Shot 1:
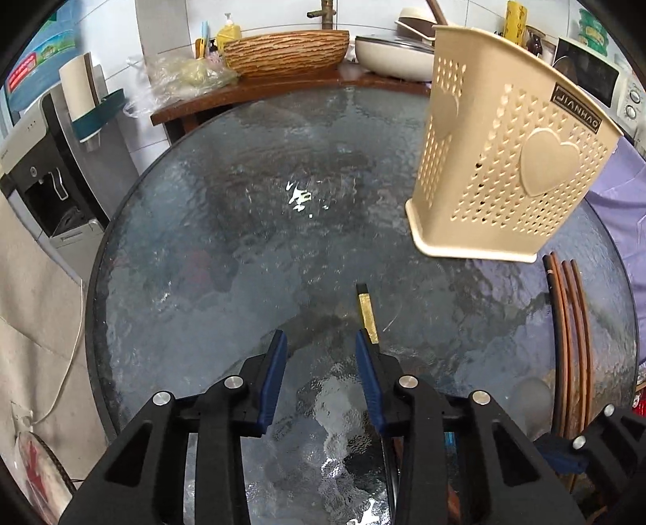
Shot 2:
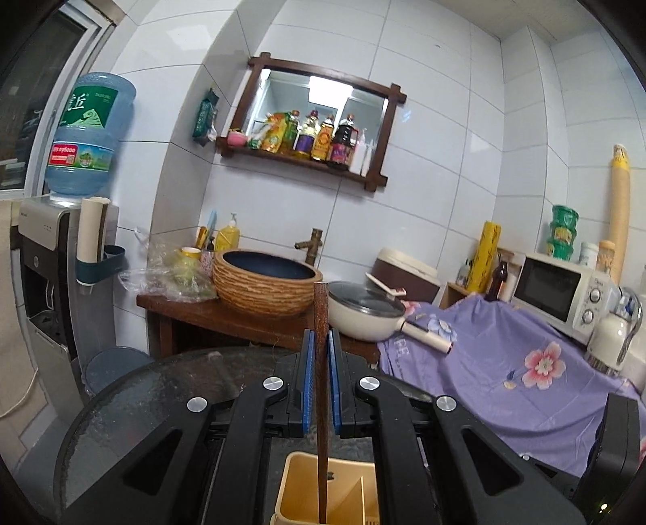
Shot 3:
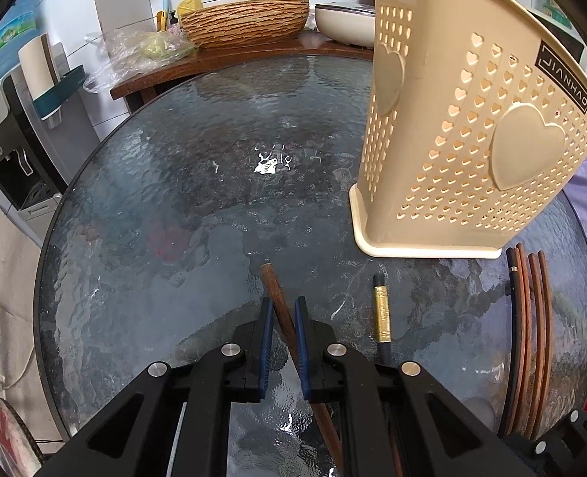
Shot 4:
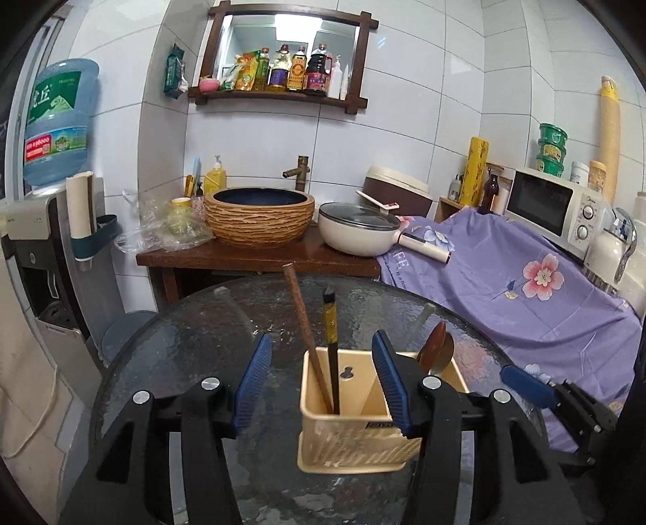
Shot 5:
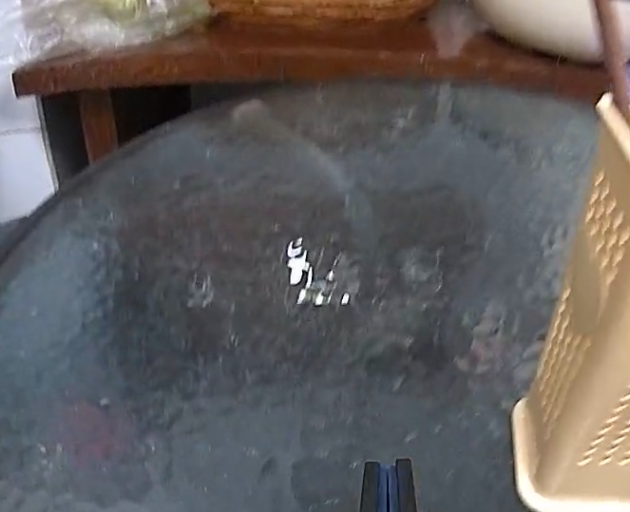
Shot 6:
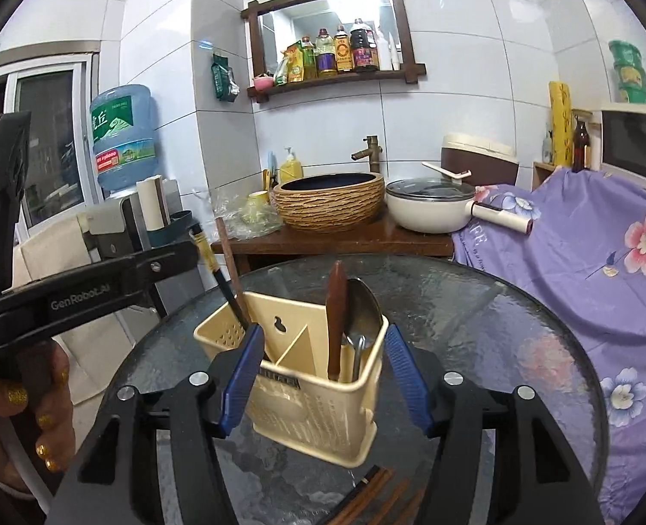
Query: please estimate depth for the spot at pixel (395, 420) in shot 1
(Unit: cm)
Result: 6.3 cm, roughly.
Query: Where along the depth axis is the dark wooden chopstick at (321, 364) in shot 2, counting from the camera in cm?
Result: I'd say 11.8 cm.
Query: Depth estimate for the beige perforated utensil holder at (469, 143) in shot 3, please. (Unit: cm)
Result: Somewhere near 7.1 cm.
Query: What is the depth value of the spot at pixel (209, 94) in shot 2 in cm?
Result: About 66.8 cm.
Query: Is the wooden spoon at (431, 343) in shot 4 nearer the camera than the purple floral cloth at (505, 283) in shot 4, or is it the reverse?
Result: The wooden spoon is closer.
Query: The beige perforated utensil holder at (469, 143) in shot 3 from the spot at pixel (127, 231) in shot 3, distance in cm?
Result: ~22.8 cm
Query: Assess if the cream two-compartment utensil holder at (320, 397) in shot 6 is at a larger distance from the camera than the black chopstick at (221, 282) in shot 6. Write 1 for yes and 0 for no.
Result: 0
